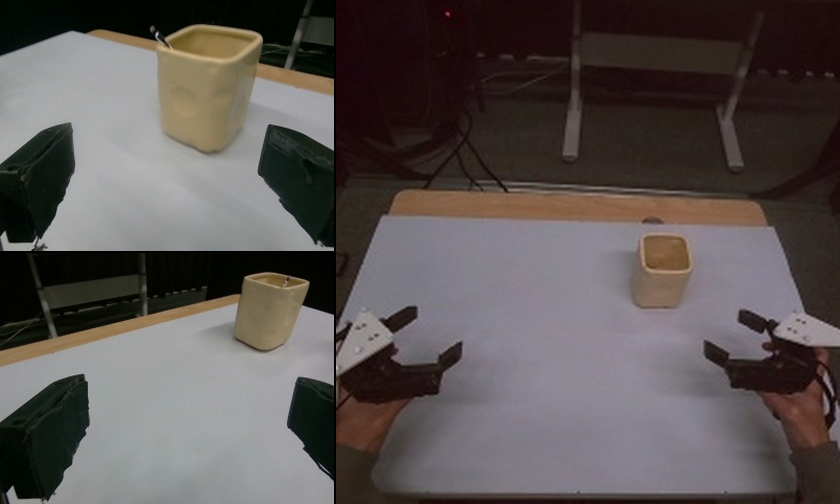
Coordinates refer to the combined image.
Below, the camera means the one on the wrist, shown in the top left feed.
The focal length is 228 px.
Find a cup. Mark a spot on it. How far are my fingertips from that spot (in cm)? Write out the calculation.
Where the fingertips would meet: at (161, 138), depth: about 11.2 cm
Cup: at (206, 86), depth: about 19.6 cm
Ahead = object depth - fingertip depth = 19.6 - 11.2 = 8.4 cm
Right of the fingertips: about 4.6 cm
Down from the fingertips: about -4.0 cm
Distance = sqrt(ahead^2 + right^2 + down^2) = sqrt(8.4^2 + 4.6^2 + (-4.0)^2) = 10.4 cm
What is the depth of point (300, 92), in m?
0.331
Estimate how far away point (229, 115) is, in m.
0.218
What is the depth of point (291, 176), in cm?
7.7
